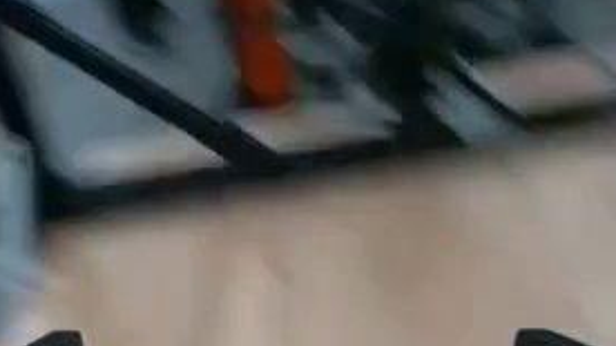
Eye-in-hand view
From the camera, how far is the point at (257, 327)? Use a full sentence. The distance from the camera to the point at (257, 327) is 50.9 centimetres.
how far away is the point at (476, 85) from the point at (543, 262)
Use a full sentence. The direct distance between the point at (543, 262) and the point at (476, 85) works out to 22.9 centimetres.
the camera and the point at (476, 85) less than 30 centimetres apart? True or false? false
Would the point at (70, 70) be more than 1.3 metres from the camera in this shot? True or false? false
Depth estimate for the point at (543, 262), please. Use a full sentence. The z-distance from the camera to the point at (543, 262) is 52.4 centimetres.
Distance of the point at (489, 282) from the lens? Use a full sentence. The point at (489, 282) sits 51.3 centimetres from the camera.
